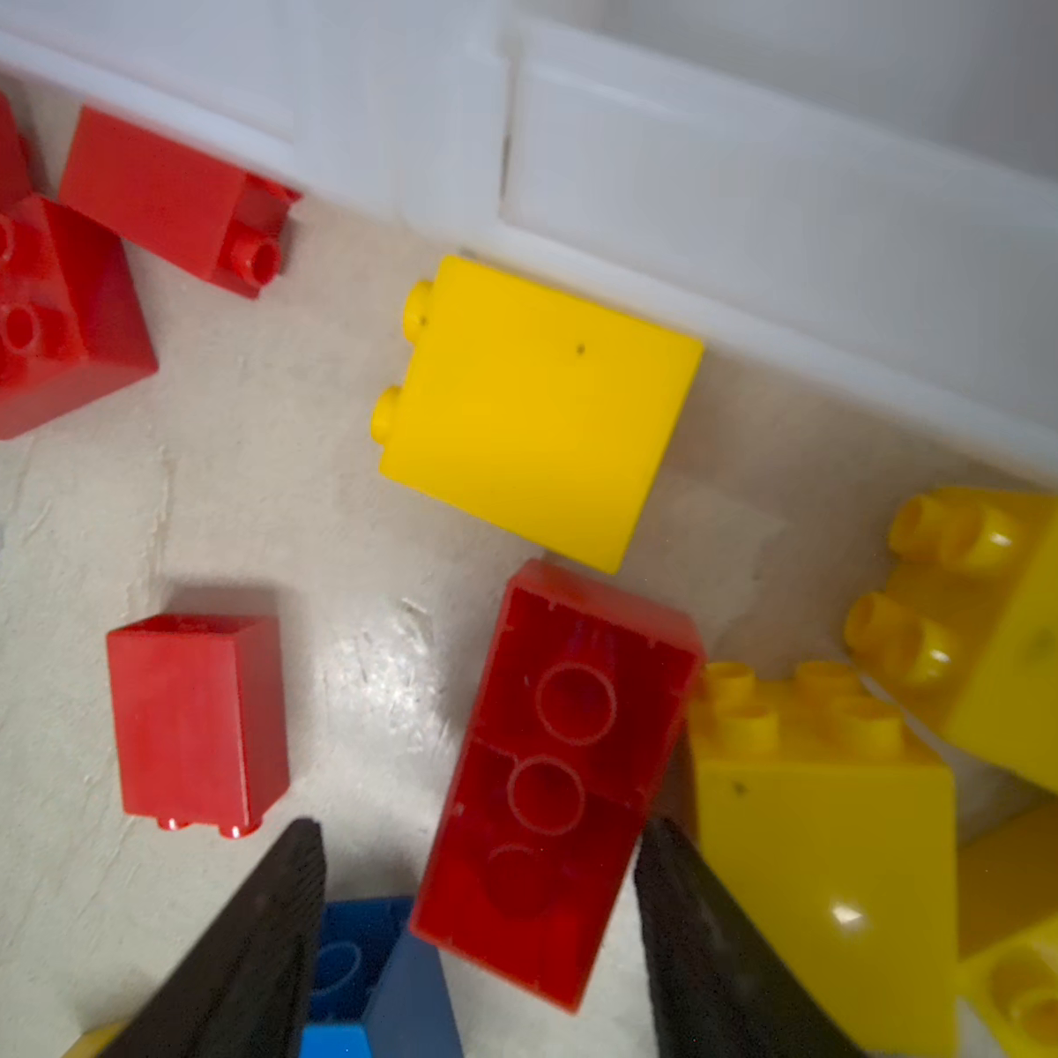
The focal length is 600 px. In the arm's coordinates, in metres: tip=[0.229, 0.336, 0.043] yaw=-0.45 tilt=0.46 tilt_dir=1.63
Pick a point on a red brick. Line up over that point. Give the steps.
Red brick: at (560, 733)
Where the gripper would land: (497, 830)
Offset right in the image ≈ 0.011 m
Offset up in the image ≈ 0.019 m
Image right, in the arm's axes = (cos(yaw), sin(yaw)) = (cos(-0.45), sin(-0.45)) = (0.900, -0.435)
Image up, in the arm's axes = (-sin(yaw), cos(yaw)) = (0.435, 0.900)
Move = offset right * image right + offset up * image up = 0.011 * (0.900, -0.435) + 0.019 * (0.435, 0.900) = (0.018, 0.012) m
Target = tip + move = (0.229, 0.336) + (0.018, 0.012) = (0.247, 0.348) m
Distance to move = sqrt(0.018^2 + 0.012^2) = 0.022 m
Already lined up (within 0.02 m)? 0.022 >= 0.02, so no
